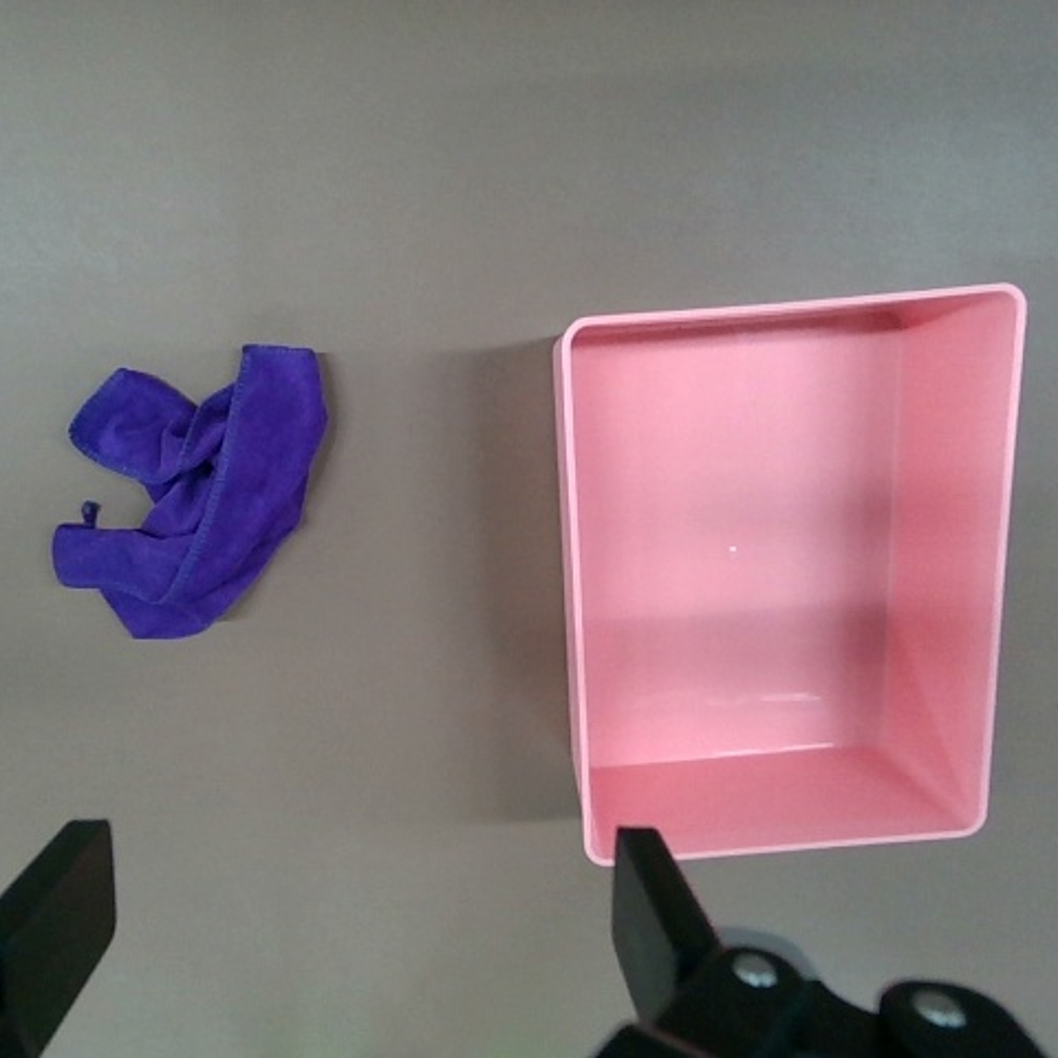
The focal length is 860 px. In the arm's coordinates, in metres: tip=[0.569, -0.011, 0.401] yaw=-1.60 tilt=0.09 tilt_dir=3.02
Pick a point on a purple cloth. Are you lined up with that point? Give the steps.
Purple cloth: pixel (219, 463)
Where the gripper would land: (410, 498)
Error right in the picture ≈ -0.115 m
Error up in the picture ≈ 0.029 m
Picture right, in the arm's axes = (cos(yaw), sin(yaw)) = (cos(-1.60), sin(-1.60)) = (-0.029, -1.000)
Picture up, in the arm's axes = (-sin(yaw), cos(yaw)) = (1.000, -0.029)
Move = error right * picture right + error up * picture up = -0.115 * (-0.029, -1.000) + 0.029 * (1.000, -0.029) = (0.032, 0.114) m
Goal = tip + move = (0.569, -0.011) + (0.032, 0.114) = (0.601, 0.103) m
Distance to move = sqrt(0.032^2 + 0.114^2) = 0.118 m
Lined up (within 0.02 m)? 0.118 >= 0.02, so no
